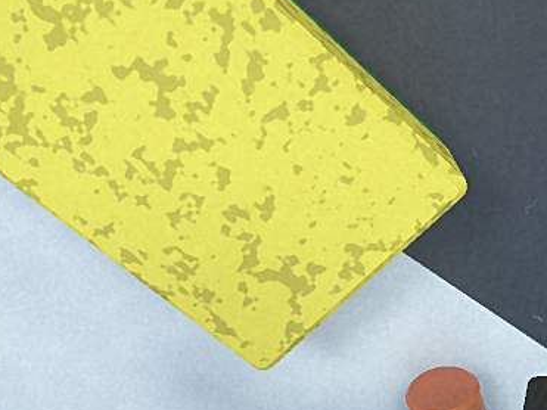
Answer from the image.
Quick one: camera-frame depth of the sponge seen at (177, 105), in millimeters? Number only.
128
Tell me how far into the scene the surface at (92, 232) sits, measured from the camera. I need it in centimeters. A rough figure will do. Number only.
14
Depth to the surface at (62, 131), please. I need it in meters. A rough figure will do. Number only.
0.13
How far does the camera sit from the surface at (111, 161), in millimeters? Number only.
133
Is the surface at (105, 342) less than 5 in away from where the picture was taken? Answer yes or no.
No.
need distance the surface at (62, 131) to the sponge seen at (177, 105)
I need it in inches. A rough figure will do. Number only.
1
